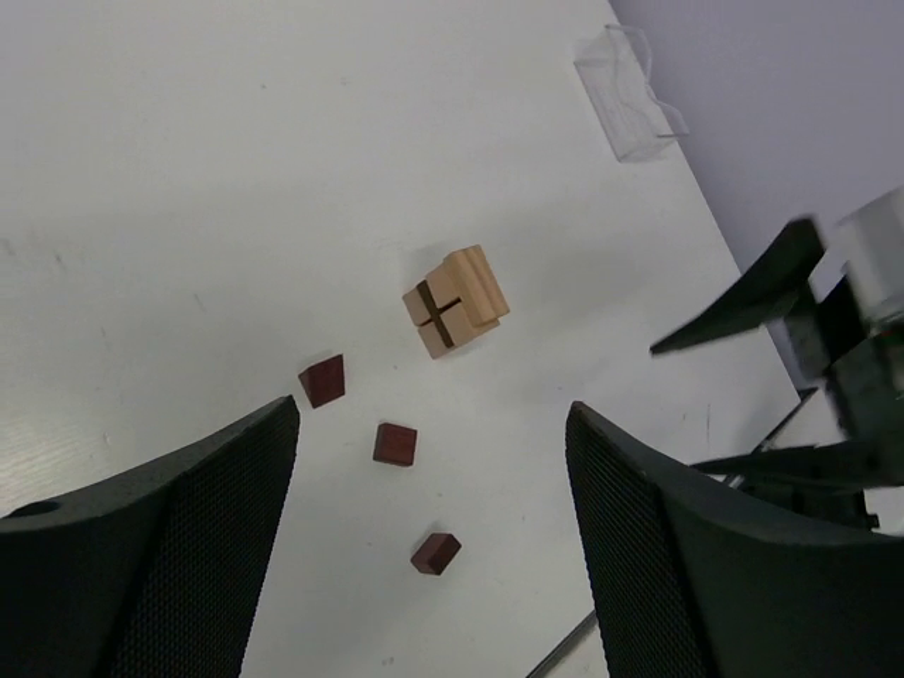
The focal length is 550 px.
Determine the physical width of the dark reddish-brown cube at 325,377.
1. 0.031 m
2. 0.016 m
1. 0.031 m

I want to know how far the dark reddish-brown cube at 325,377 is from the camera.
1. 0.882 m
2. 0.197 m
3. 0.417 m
3. 0.417 m

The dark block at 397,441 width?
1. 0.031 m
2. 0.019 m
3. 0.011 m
1. 0.031 m

